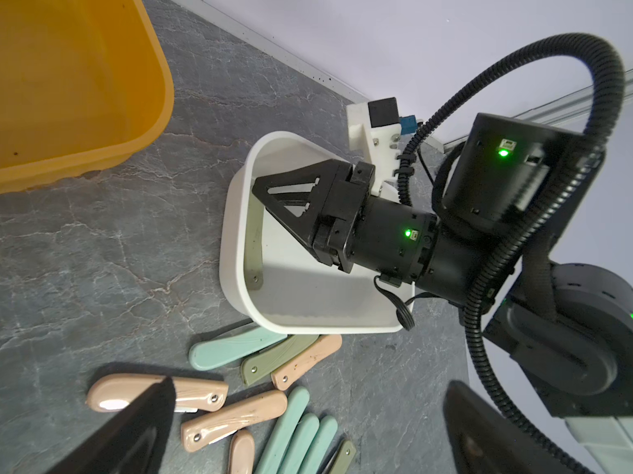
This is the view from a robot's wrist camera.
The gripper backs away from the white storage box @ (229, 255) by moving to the right.
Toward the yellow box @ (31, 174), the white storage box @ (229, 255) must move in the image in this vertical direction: up.
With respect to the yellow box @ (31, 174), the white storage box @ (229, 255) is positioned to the right in the frame.
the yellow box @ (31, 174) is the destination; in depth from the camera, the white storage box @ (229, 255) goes closer
